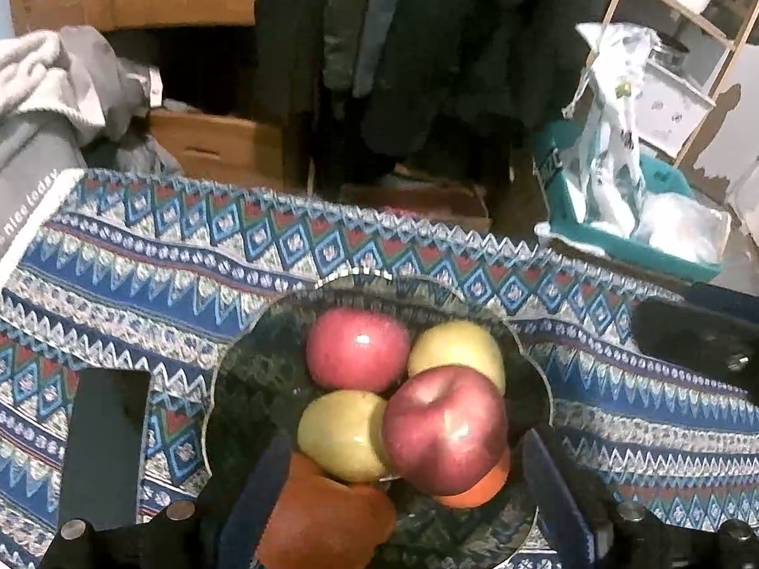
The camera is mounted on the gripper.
Is the big red apple seen at x=445, y=423's center x pixel coordinate less than the black phone seen at x=104, y=445's? Answer: no
If I pad the canvas so the black phone seen at x=104, y=445 ends up centred, which side needs no padding, right or left? Answer: right
